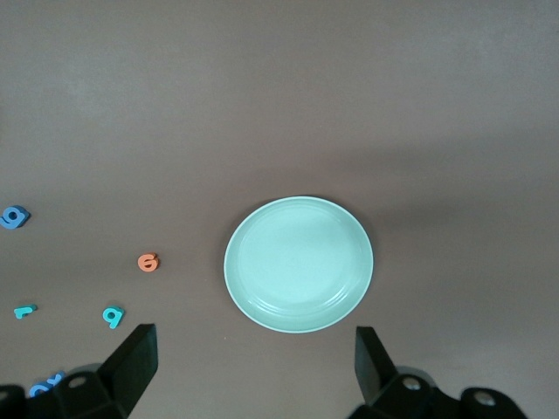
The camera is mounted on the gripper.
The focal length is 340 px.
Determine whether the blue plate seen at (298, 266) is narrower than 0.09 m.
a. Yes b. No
b.
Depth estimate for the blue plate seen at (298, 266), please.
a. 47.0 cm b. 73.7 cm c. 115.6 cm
a.
